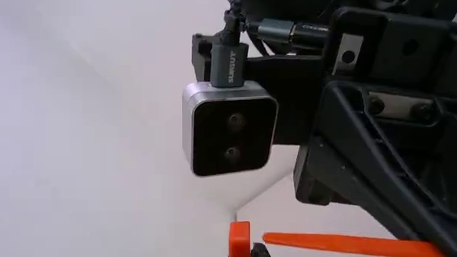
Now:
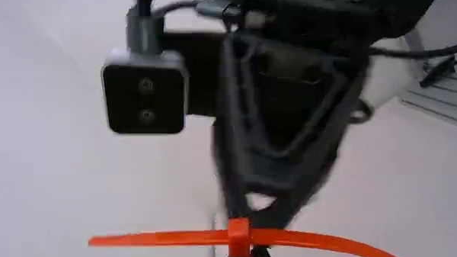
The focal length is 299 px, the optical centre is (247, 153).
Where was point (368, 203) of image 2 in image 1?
hidden
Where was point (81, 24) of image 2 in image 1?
[103, 37]
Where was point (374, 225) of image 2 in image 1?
hidden
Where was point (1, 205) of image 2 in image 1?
[48, 206]
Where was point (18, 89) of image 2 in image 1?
[53, 101]
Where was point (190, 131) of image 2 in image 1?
hidden
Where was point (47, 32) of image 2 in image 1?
[73, 46]
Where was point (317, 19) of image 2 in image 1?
moved
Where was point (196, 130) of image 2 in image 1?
hidden
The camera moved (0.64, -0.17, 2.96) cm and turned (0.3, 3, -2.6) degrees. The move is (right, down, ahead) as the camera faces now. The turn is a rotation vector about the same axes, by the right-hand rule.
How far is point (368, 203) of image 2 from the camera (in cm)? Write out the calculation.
Same point in image 1: hidden, so can't triangulate
Depth ≈ 63.9 cm
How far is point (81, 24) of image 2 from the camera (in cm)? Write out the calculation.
Same point in image 1: (103, 37)
Lens distortion: small
Corrected for the turn = (103, 37) rotated by (-0.3, -3, 2.6) degrees = (89, 29)
Shift in x = 89 - 81 = 8 px, too small to triangulate
Depth ≈ 74.7 cm
